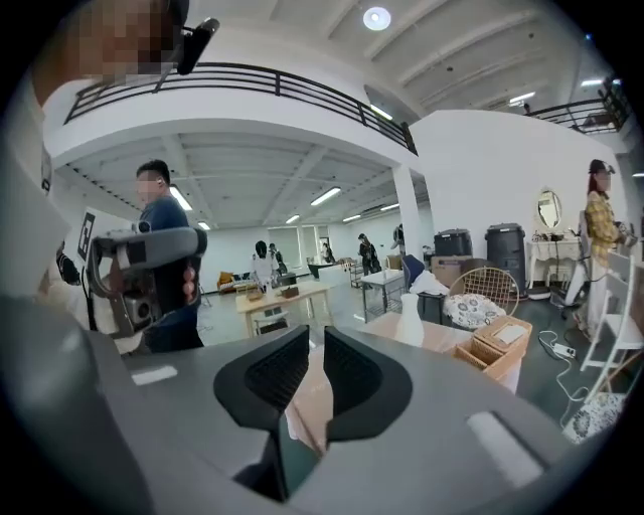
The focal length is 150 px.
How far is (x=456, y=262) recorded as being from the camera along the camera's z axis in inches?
69.28

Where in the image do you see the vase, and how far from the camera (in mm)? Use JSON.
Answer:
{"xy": [410, 320], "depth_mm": 433}

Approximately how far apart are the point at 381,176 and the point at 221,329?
4.74 m

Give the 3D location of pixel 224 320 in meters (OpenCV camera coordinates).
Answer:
(-2.135, 1.524, 2.963)

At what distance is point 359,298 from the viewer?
11.568 feet

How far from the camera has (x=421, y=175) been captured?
8.825 feet

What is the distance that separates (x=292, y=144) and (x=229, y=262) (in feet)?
16.59

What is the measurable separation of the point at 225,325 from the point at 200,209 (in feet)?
10.18

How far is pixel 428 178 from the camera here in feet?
8.63

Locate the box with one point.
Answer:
(498, 343)

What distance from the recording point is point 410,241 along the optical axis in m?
2.38

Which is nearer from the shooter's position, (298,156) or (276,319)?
(276,319)

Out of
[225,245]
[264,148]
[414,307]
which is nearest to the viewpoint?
[414,307]

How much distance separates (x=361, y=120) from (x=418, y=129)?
1610mm

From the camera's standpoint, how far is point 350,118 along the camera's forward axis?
1.95 m

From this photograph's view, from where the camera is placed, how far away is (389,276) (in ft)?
6.90

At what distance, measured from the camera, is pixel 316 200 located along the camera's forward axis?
3.75 m

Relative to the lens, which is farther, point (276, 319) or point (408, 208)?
point (408, 208)

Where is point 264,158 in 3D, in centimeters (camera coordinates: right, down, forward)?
(-86.4, -149.1, 208.9)
